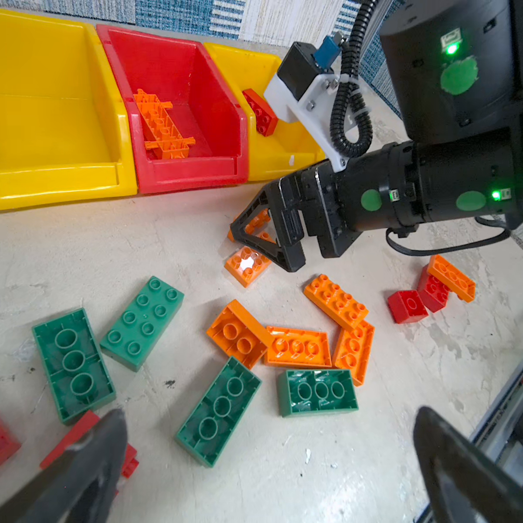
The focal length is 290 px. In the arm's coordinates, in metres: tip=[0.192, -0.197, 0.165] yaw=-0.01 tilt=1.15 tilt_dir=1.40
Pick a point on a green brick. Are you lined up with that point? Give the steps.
Green brick: at (205, 431)
Spot straight below the gripper: (195, 459)
Error right in the image ≈ 0.005 m
Error up in the image ≈ 0.016 m
Image right, in the arm's axes = (cos(yaw), sin(yaw)) = (cos(-0.01), sin(-0.01)) = (1.000, -0.010)
Image up, in the arm's axes = (-sin(yaw), cos(yaw)) = (0.010, 1.000)
Move = error right × image right + error up × image up = 0.005 × (1.000, -0.010) + 0.016 × (0.010, 1.000) = (0.005, 0.016) m
Target = tip + move = (0.192, -0.197) + (0.005, 0.016) = (0.197, -0.181) m
Distance to move = √(0.005² + 0.016²) = 0.017 m
Lined up (within 0.02 m)? 0.017 < 0.02, so yes
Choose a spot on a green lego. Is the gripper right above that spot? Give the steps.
Green lego: at (72, 360)
Spot straight below the gripper: (195, 459)
Error right in the image ≈ -0.092 m
Error up in the image ≈ 0.052 m
Image right, in the arm's axes = (cos(yaw), sin(yaw)) = (cos(-0.01), sin(-0.01)) = (1.000, -0.010)
Image up, in the arm's axes = (-sin(yaw), cos(yaw)) = (0.010, 1.000)
Move = error right × image right + error up × image up = -0.092 × (1.000, -0.010) + 0.052 × (0.010, 1.000) = (-0.091, 0.053) m
Target = tip + move = (0.192, -0.197) + (-0.091, 0.053) = (0.101, -0.144) m
Distance to move = √((-0.091)² + 0.053²) = 0.105 m
Lined up (within 0.02 m)? 0.105 ≥ 0.02, so no
